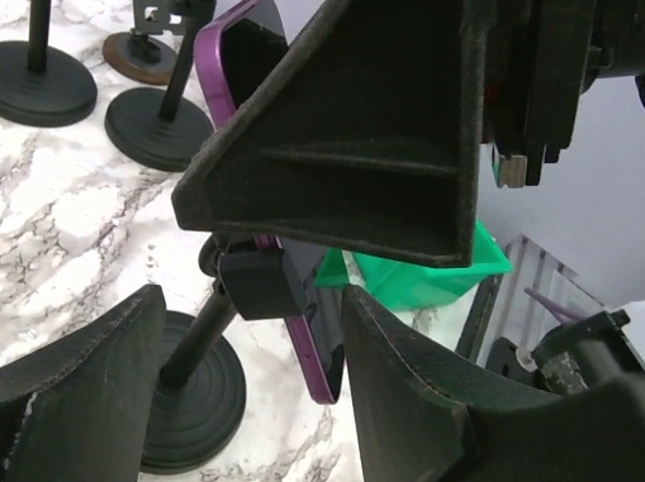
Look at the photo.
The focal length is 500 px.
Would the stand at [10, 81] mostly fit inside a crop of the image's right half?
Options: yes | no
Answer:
no
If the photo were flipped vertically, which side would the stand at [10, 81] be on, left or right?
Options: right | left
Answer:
left
